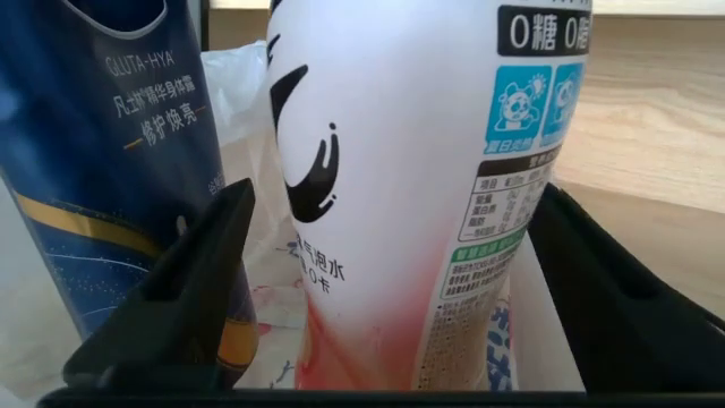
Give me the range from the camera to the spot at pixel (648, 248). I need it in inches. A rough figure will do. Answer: 14 in.
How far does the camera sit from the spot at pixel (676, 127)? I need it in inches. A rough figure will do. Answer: 12 in.
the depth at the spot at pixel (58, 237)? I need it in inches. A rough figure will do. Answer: 4 in.
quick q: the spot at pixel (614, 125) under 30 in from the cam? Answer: Yes.
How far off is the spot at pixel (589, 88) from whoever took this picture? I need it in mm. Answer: 334 mm.
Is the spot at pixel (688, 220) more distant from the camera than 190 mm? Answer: Yes.
